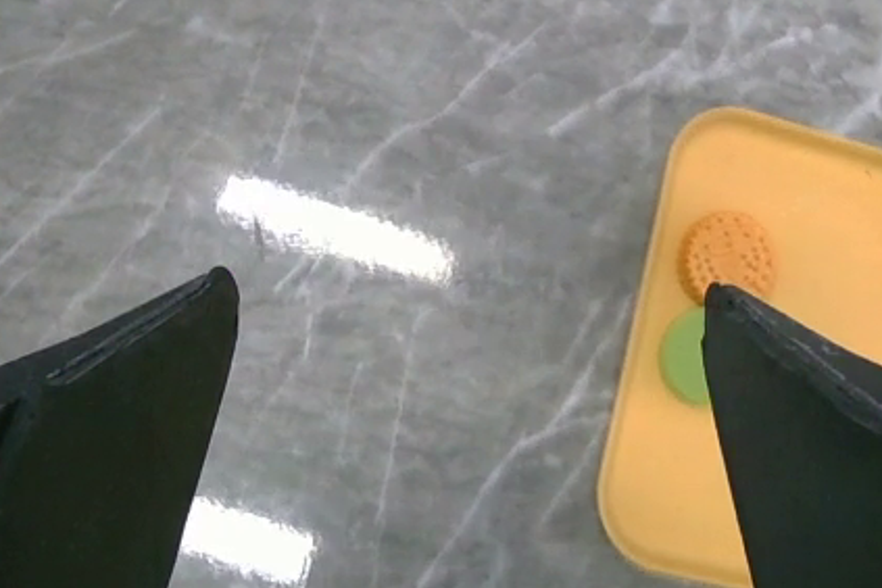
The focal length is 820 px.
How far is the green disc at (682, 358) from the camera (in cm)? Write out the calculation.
Actual span: about 3.9 cm
Edges: (680, 316), (685, 402)
Span in pixels = sqrt((685 - 680)^2 + (402 - 316)^2) = 86 px
Depth = focal length * actual span / span in pixels = 820 * 3.9 / 86 = 37.2 cm
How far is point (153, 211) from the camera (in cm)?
37.3
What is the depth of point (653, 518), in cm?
37.3
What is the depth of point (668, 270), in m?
0.39
